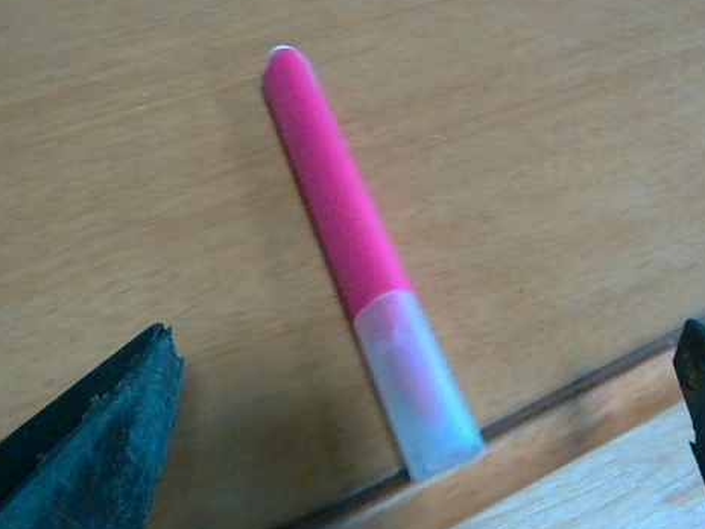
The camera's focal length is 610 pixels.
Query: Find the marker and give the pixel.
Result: (430, 465)
